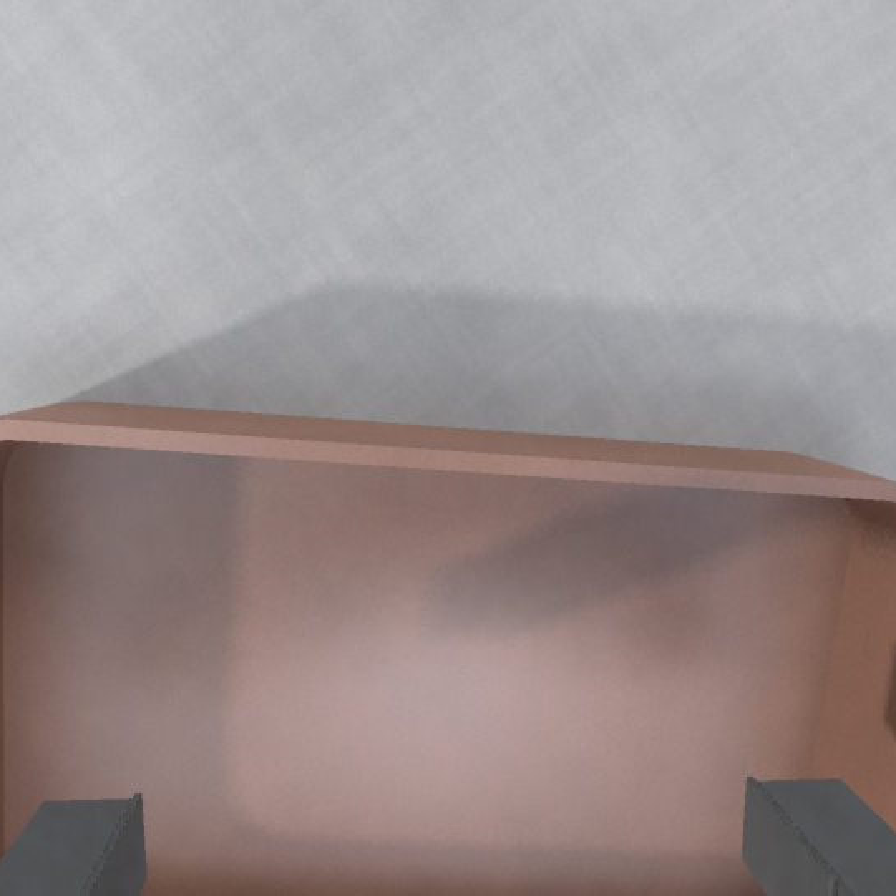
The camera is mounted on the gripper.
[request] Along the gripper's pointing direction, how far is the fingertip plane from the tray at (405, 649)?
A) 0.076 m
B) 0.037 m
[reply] B
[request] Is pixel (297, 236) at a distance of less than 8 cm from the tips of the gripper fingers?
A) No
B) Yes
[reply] A
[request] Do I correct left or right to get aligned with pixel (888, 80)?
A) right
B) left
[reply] A
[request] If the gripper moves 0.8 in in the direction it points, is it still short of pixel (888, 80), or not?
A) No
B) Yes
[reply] B
